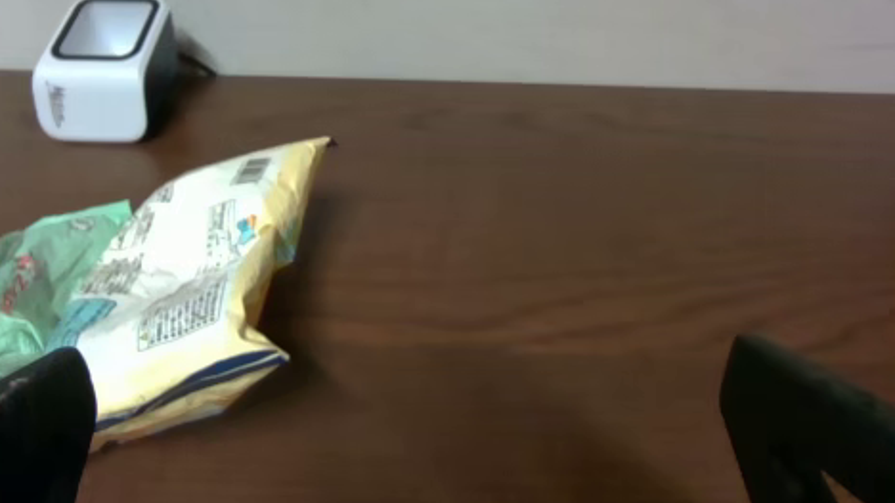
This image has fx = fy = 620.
How much further along its pointing direction must the tool tip go to reach the level of the small white box-shaped scanner at <108, 64>? Give it in meters. about 0.389 meters
For the small white box-shaped scanner at <108, 64>, what's the left/right correction for the gripper? Give it in meters. 0.220 meters left
